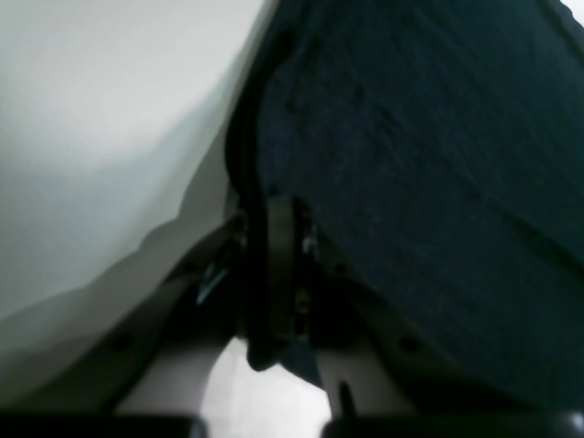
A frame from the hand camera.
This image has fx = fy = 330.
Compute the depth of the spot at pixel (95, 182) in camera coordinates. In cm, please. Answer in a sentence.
The range from the camera to the spot at pixel (95, 182) is 10.5 cm.
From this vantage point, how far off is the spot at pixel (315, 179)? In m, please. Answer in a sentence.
The camera sees the spot at pixel (315, 179) at a depth of 0.140 m.
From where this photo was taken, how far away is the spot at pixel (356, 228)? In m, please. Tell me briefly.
The spot at pixel (356, 228) sits 0.149 m from the camera.
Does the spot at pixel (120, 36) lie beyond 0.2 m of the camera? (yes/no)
No.
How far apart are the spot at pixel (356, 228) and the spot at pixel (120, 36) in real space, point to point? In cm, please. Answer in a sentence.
Taking depth into account, the spot at pixel (356, 228) and the spot at pixel (120, 36) are 11.9 cm apart.
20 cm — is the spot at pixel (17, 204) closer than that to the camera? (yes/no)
Yes.
